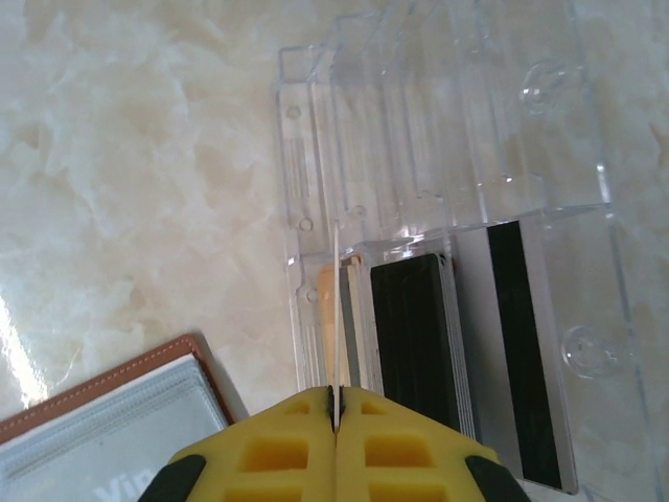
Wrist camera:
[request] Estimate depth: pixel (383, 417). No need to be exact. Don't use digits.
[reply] seventy-five millimetres
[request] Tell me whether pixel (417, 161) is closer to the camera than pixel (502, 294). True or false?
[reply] false
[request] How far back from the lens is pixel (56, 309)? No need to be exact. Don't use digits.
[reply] one hundred ninety-five millimetres
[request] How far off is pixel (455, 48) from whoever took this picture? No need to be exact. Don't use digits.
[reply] two hundred forty millimetres
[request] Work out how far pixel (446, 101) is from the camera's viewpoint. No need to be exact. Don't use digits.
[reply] two hundred thirty-five millimetres
